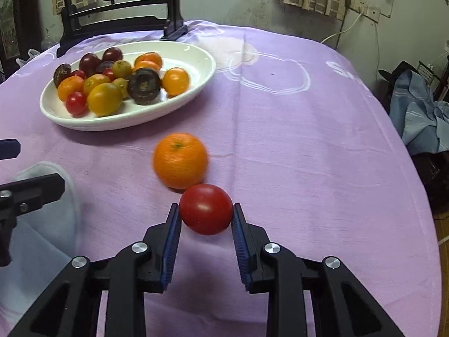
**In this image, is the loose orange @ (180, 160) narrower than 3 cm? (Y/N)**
N.

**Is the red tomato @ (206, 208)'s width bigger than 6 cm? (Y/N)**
N.

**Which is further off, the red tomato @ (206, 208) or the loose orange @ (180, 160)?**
loose orange

